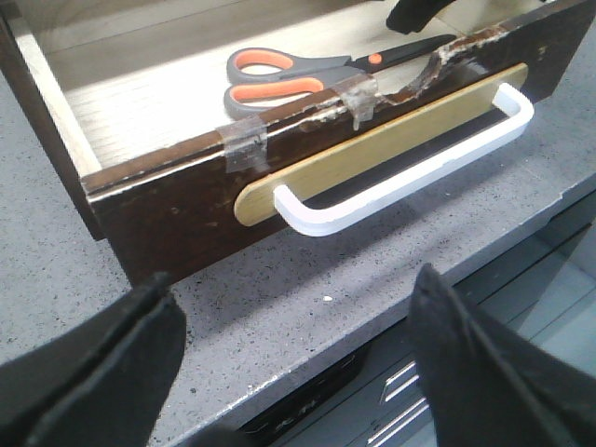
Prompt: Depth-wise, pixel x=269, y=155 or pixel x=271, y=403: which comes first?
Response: pixel x=269, y=155

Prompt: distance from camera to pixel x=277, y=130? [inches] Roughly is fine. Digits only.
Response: 8

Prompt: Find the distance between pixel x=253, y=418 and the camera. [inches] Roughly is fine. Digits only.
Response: 13

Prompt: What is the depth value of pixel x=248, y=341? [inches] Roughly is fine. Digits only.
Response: 13

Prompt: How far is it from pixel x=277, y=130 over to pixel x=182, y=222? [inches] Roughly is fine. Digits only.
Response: 2

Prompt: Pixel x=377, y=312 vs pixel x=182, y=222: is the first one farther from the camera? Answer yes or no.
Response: yes

